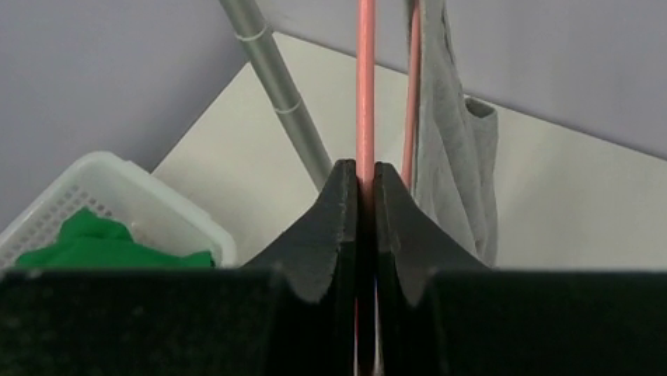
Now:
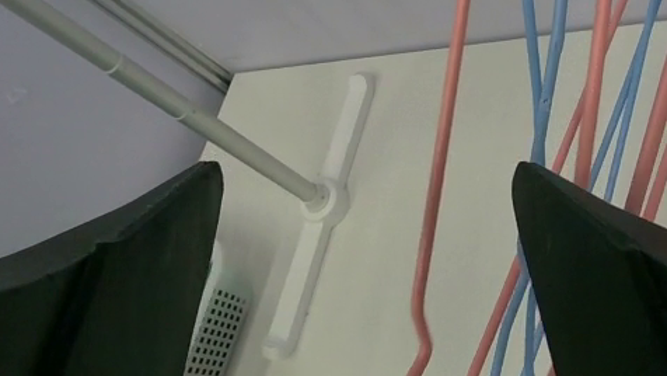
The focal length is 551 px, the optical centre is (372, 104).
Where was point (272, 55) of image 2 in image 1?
[331, 35]
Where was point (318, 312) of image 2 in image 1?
hidden
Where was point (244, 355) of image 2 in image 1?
hidden
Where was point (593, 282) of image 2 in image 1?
on the gripper
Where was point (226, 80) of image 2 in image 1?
hidden
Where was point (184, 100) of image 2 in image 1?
[296, 95]
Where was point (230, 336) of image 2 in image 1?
hidden
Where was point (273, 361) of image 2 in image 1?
out of view
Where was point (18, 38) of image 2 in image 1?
out of view
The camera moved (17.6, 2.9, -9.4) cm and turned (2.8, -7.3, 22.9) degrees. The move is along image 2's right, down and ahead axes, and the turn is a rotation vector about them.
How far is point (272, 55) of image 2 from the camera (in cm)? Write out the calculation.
In image 1: (331, 35)
Lens distortion: small
Corrected for the turn = (331, 35) rotated by (-2.8, 7.3, -22.9) degrees = (381, 69)
Parallax in x = 381 - 272 = 109 px
Pixels from centre = 381 - 372 = 9 px
Depth = (focal length · move right - pixels from centre · move ahead) / parallax = (551 · 17.6 - 9 · (-9.4)) / 109 = (9697.6 - (-84.6)) / 109 = 9782.2 / 109 = 89.7 cm
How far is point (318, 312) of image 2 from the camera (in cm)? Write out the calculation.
In image 1: hidden, so can't triangulate
Estimated depth ≈ 63.2 cm
